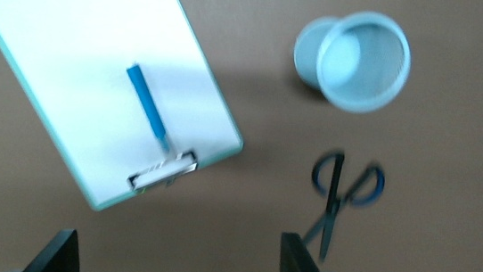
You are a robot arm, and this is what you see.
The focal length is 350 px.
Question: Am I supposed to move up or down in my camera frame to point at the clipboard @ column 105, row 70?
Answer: up

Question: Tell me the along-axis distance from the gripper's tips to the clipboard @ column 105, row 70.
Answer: 0.274 m

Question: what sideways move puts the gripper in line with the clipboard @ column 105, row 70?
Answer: left: 0.110 m

